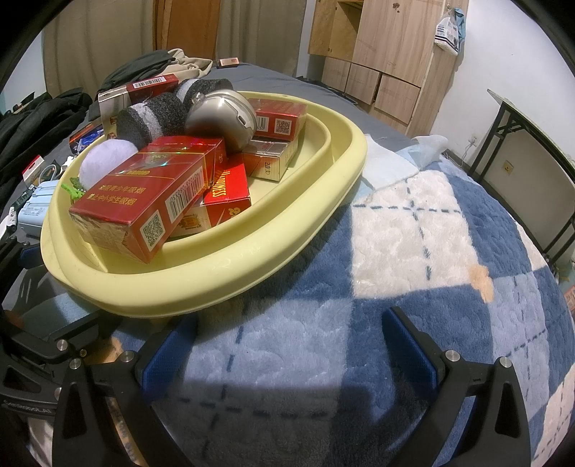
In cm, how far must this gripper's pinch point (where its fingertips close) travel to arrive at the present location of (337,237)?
5.3

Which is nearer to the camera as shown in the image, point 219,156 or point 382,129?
point 219,156

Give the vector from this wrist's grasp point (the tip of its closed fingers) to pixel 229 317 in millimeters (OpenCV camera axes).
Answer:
(-32, 3, -17)

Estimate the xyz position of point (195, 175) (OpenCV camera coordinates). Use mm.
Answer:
(-54, -39, 119)

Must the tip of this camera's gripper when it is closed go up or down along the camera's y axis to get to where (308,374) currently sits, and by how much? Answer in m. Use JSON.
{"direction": "down", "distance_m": 0.027}

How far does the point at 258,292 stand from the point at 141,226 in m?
0.070

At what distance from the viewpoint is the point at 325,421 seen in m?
0.080

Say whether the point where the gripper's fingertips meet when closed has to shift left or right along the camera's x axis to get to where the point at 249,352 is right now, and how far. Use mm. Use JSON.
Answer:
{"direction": "left", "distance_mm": 20}

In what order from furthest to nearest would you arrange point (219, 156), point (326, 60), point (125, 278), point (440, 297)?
1. point (326, 60)
2. point (219, 156)
3. point (440, 297)
4. point (125, 278)

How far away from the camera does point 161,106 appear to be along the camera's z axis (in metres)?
0.151

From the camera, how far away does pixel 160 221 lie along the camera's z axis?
9.9 cm

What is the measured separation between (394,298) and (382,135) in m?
0.228

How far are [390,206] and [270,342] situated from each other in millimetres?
136

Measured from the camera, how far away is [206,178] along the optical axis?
0.131 meters

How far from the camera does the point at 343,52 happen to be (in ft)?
4.820

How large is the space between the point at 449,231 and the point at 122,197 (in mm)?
228

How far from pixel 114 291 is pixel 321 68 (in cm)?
246.4

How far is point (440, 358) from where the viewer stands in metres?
0.065

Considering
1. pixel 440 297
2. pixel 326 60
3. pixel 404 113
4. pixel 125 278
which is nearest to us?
pixel 125 278

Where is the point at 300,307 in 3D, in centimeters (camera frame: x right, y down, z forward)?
(0.6, 3.5, 11.7)

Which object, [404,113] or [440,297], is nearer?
[440,297]

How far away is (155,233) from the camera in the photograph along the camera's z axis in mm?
96

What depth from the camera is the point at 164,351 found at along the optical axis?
0.073m

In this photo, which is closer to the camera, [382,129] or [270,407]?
[270,407]

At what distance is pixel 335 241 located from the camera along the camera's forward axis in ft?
0.474

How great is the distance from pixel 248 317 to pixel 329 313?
4.3 cm

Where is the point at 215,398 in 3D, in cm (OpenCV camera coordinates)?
(-3.5, 7.5, 8.5)
